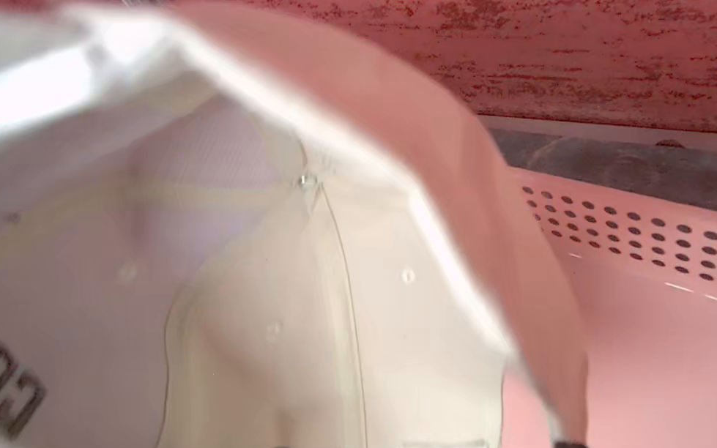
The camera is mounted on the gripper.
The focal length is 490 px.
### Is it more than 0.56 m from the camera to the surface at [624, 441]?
no

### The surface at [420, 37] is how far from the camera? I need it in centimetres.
47.7 cm

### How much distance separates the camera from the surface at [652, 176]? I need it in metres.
0.372 m

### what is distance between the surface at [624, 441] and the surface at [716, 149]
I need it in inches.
9.2 in

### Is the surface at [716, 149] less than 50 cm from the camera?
yes

